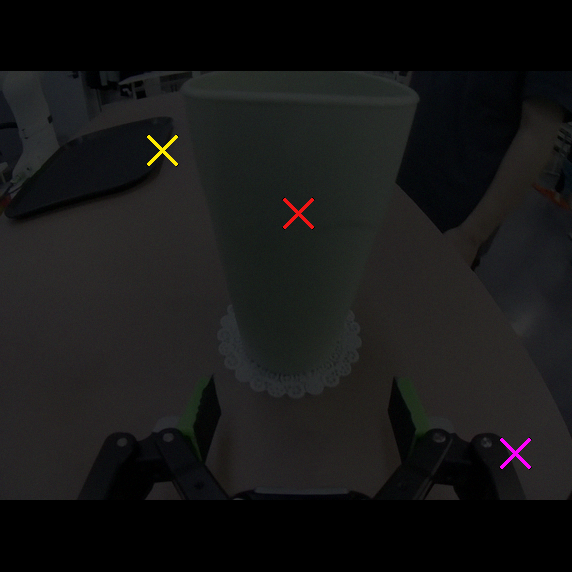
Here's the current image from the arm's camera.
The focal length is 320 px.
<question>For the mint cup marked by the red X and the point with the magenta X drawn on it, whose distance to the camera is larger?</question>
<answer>The point with the magenta X drawn on it</answer>
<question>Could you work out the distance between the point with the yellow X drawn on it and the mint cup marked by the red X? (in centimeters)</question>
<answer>Approx. 42.3 cm</answer>
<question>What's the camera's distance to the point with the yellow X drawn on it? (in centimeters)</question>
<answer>Approx. 42.6 cm</answer>
